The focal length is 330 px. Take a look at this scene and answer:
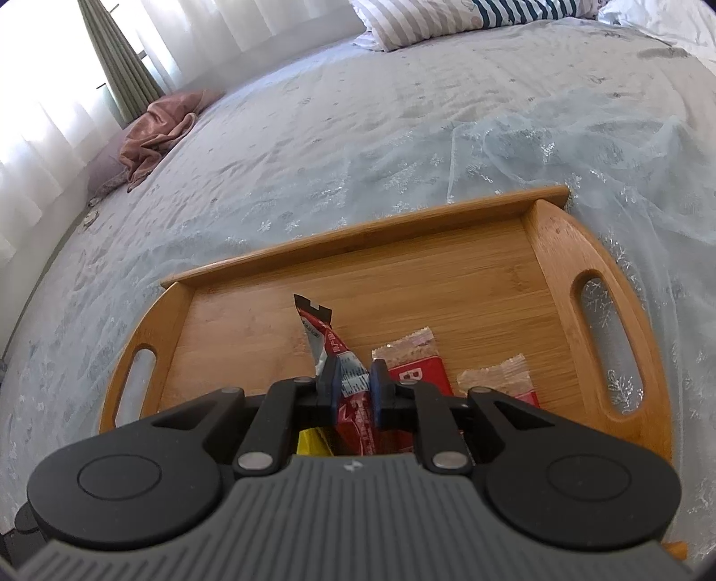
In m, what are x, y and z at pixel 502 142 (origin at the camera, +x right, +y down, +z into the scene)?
(0.127, -0.123, 0.248)

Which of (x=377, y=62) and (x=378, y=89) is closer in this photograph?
(x=378, y=89)

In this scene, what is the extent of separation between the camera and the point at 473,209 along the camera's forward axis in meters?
0.219

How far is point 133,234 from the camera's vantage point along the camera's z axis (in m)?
0.511

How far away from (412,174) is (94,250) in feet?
2.297

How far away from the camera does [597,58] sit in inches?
15.83

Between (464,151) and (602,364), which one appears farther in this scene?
(464,151)

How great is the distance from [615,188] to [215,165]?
1.959ft

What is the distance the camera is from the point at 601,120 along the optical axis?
26.9 centimetres

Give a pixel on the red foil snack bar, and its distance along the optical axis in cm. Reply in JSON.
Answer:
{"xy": [354, 393], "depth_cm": 13.7}

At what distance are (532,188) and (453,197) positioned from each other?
2.54 inches

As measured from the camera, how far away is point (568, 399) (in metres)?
0.136

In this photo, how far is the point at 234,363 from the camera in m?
0.227

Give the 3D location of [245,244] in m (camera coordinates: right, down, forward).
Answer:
(-0.107, -0.040, 0.314)

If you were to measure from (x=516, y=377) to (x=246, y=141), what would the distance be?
595 mm

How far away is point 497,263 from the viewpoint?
7.98 inches

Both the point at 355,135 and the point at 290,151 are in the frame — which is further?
the point at 290,151

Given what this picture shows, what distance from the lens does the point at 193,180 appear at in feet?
1.801
